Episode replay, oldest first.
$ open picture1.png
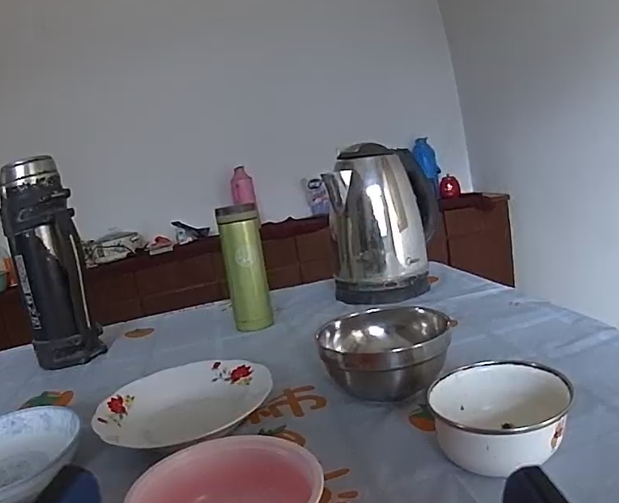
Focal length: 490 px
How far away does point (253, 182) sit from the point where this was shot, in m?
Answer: 2.78
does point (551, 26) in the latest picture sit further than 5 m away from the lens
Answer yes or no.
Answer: No
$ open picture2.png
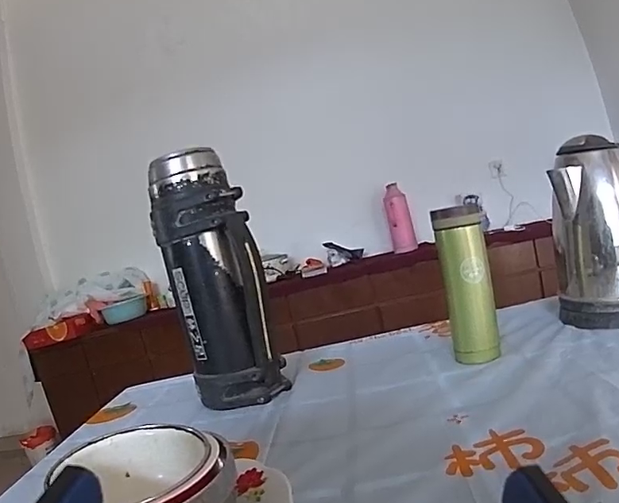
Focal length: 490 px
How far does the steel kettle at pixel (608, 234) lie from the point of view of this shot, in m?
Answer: 0.55
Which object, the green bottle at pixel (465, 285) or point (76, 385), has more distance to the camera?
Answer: point (76, 385)
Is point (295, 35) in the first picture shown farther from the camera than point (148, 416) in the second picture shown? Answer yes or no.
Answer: Yes
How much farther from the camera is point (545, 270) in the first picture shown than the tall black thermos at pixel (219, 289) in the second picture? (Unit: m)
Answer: 1.73
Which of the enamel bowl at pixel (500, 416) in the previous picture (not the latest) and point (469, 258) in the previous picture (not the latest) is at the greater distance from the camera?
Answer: point (469, 258) in the previous picture (not the latest)
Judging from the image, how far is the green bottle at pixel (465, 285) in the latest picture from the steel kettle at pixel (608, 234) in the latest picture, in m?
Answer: 0.22
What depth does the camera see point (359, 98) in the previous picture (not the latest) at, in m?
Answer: 2.82
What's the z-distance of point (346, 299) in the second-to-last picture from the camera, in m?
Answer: 0.78
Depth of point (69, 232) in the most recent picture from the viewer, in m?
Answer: 2.87
